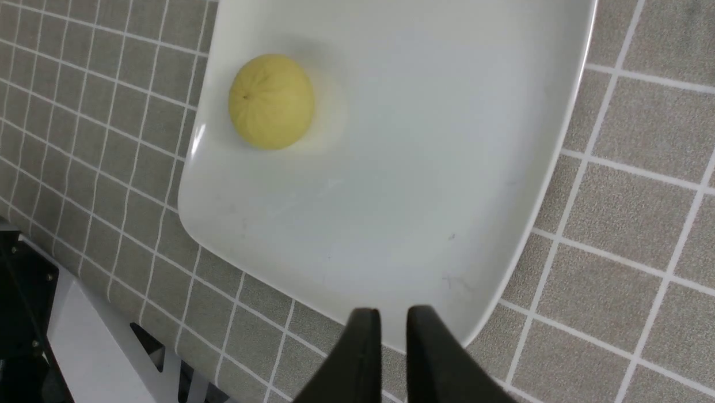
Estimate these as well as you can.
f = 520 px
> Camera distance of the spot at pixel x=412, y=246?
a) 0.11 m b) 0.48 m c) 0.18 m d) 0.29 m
d
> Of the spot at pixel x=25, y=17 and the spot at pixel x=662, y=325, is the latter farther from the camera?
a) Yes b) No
b
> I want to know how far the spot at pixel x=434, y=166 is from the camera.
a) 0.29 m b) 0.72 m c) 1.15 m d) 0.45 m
a
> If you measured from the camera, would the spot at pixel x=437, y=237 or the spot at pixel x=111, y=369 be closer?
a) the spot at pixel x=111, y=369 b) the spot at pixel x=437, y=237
b
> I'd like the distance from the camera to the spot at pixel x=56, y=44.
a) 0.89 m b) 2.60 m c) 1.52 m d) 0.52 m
d
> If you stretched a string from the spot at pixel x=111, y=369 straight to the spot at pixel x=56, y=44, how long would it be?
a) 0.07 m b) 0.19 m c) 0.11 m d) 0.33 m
d
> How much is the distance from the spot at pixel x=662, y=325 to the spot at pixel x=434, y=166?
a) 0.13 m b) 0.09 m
a
